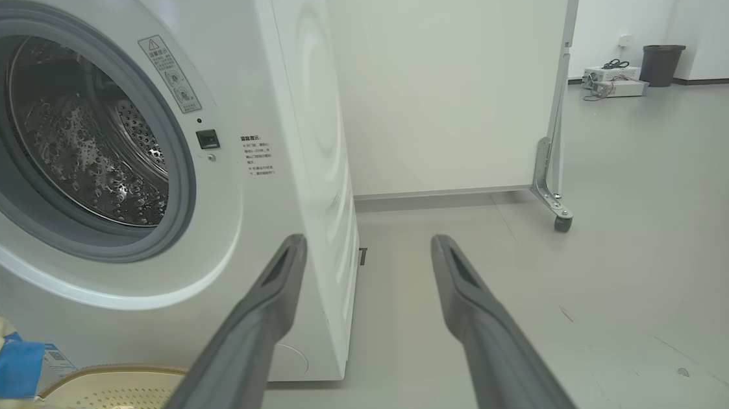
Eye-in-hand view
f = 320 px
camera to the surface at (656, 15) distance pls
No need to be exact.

Approximately 2.51 m

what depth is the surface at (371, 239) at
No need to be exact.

Approximately 0.99 m

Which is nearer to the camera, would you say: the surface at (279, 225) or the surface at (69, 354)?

The surface at (279, 225)

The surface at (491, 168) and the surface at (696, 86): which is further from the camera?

The surface at (696, 86)

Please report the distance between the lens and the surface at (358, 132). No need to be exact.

Approximately 0.97 m

